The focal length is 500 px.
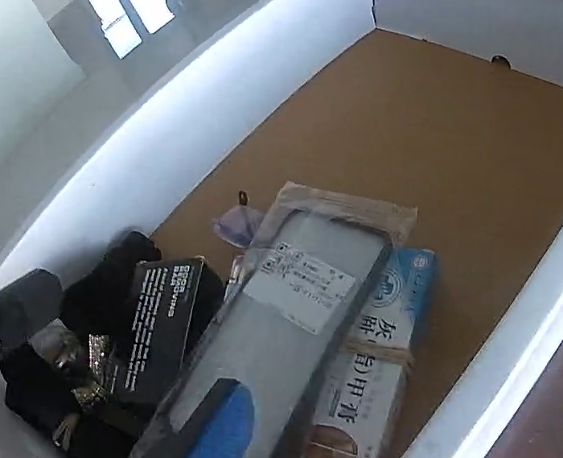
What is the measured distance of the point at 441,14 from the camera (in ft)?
1.34

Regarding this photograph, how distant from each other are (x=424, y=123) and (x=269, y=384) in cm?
21.4

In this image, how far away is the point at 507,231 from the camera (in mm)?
273

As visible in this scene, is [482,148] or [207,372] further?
[482,148]

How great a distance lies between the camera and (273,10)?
0.42m

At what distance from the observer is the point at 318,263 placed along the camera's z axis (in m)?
0.29

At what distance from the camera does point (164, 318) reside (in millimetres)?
311

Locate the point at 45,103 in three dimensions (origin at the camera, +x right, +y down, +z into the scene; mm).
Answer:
(-1252, -625, 2278)

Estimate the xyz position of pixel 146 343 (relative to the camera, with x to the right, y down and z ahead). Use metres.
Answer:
(-0.090, 0.071, 0.306)

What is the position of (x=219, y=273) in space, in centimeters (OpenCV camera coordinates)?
(-4.4, 3.0, 34.3)

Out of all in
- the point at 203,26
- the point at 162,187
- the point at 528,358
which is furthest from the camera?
the point at 203,26

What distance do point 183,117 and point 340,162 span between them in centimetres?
15.0

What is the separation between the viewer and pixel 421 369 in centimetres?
25.1

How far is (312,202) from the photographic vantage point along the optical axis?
31.8 centimetres

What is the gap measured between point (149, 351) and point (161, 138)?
18.3 cm

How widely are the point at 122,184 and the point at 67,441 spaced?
8.10 inches

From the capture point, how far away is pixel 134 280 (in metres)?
0.34

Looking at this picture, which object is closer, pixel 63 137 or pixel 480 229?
pixel 480 229

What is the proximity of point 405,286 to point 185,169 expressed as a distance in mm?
237

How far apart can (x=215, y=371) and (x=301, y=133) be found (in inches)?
7.87

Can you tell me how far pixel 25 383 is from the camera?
0.29 meters

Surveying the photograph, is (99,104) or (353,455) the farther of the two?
(99,104)

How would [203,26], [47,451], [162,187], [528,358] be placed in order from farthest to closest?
[203,26] → [162,187] → [47,451] → [528,358]
